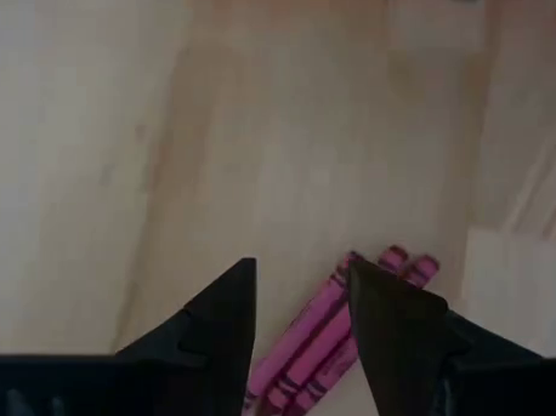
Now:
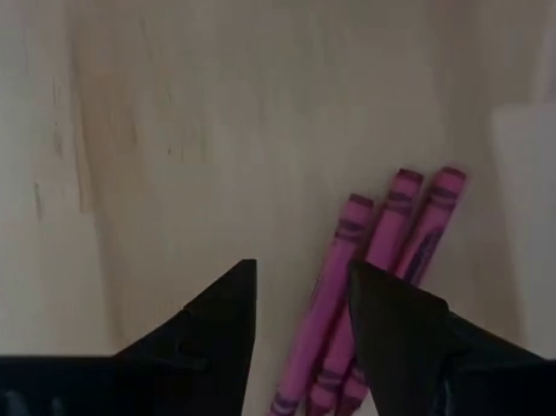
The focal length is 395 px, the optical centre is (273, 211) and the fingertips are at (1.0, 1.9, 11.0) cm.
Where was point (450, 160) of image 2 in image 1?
[431, 251]
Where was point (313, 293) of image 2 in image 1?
[295, 319]
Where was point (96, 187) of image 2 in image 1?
[158, 176]
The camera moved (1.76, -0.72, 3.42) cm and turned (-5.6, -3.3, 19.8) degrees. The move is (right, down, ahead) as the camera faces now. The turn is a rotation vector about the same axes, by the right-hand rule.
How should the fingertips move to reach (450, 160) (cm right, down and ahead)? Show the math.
Match in image 1: (431, 251)
Lens distortion: small
Without the rotation = (431, 251) rotated by (5.6, 3.3, -19.8) degrees = (456, 152)
Parallax in y = 152 − 160 = -8 px, too small to triangulate
Depth by eye ≈ 12.9 cm
Right of the camera = (x − centre x) × depth / focal length = (450 − 273) × 12.9 / 395 = 5.8 cm
Down from the camera = (y − centre y) × depth / focal length = (160 − 211) × 12.9 / 395 = -1.7 cm
From the fingertips = (right, down, depth) − fingertips = (5.8, -1.7, 12.9) − (1.0, 1.9, 11.0) = (4.8, -3.6, 1.9) cm
Would closing now pinch that exact spot? no
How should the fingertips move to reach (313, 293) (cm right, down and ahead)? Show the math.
Match in image 1: (295, 319)
Lens distortion: small
Without the rotation = (295, 319) rotated by (5.6, 3.3, -19.8) degrees = (345, 262)
Parallax in x = 345 − 313 = 32 px
Pixels from centre = 345 − 273 = 72 px
Depth = (focal length × move right − pixels from centre × move ahead) / parallax = (395 × 1.76 − 72 × 3.42) / 32 = (695.2 − 246.24) / 32 = 448.96 / 32 = 14.0 cm
Right of the camera = (x − centre x) × depth / focal length = (313 − 273) × 14.0 / 395 = 1.4 cm
Down from the camera = (y − centre y) × depth / focal length = (293 − 211) × 14.0 / 395 = 2.9 cm
From the fingertips = (right, down, depth) − fingertips = (1.4, 2.9, 14.0) − (1.0, 1.9, 11.0) = (0.4, 1.0, 3.0) cm
Would closing now pinch that exact spot? no
